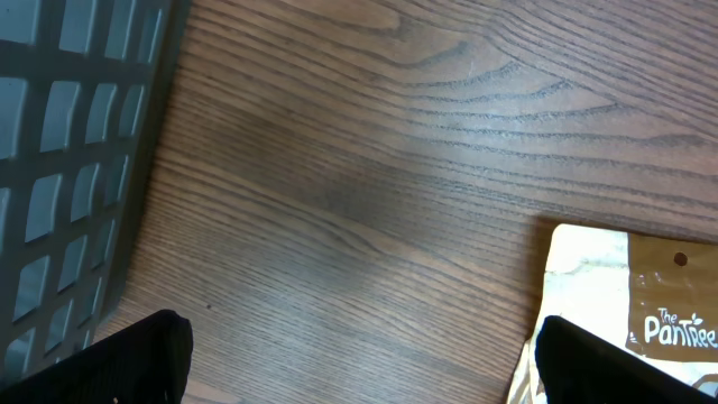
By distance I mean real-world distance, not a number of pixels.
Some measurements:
<question>What's the length of the vector from the spot at <664, 235> to the spot at <625, 263>?</question>
<answer>roughly 47 millimetres</answer>
<question>Find the distance between the spot at <625, 263> and the camera.</question>
<answer>I'd say 199 millimetres.</answer>
<question>What's the depth to the spot at <273, 194>?</question>
<answer>Looks like 232 millimetres.</answer>
